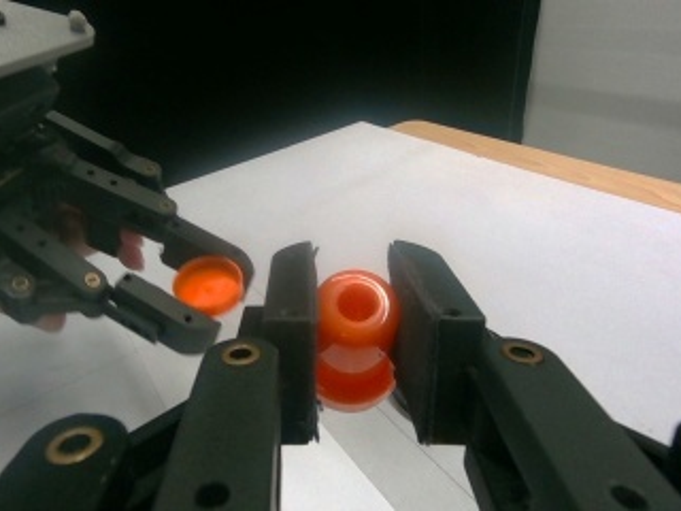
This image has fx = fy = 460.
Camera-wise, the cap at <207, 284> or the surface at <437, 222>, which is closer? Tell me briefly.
The cap at <207, 284>, it seems.

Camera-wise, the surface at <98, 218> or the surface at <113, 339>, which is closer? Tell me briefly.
The surface at <98, 218>, it seems.

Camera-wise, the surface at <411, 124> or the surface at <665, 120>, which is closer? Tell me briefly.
The surface at <411, 124>, it seems.

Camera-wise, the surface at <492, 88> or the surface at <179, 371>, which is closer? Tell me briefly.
The surface at <179, 371>, it seems.

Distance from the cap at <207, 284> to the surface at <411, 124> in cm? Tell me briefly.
Close to 55.0 centimetres.

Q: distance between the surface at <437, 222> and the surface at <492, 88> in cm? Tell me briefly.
About 117.0 centimetres.

